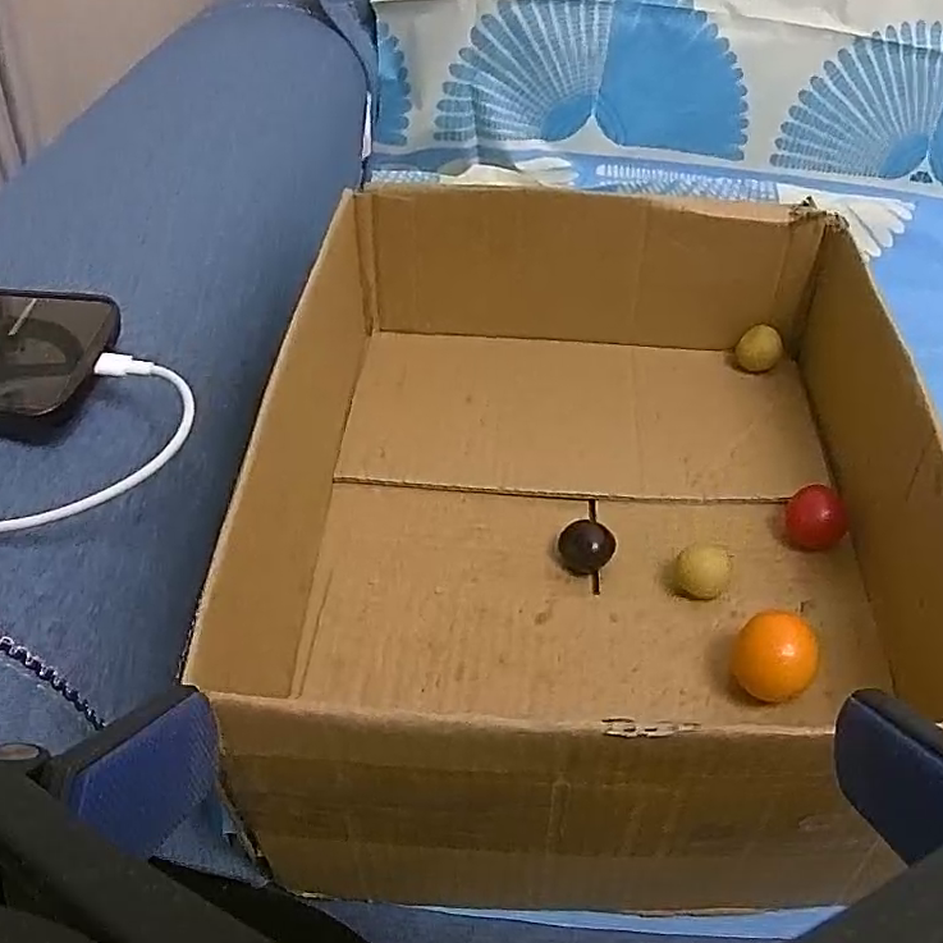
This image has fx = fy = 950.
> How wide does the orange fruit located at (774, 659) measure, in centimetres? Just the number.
3.6
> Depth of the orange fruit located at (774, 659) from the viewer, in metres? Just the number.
0.375
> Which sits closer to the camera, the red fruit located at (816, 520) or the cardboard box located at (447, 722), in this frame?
cardboard box
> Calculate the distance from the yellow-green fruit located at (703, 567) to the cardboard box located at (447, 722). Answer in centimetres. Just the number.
19.3
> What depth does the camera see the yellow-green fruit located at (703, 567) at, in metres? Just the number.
0.432
